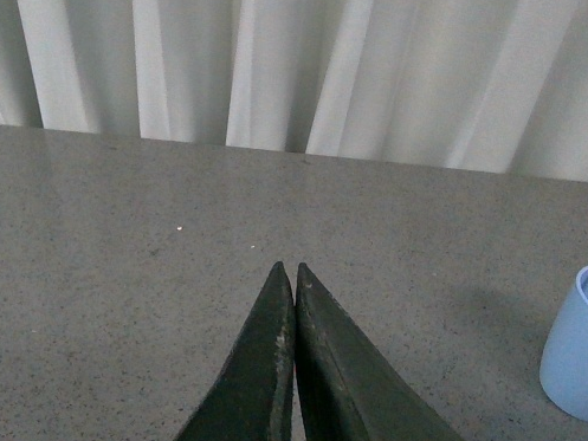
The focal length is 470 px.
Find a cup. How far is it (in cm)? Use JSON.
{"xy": [580, 354], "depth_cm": 33.1}
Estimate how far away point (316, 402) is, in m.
0.08
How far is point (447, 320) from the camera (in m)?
0.43
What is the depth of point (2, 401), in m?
0.35
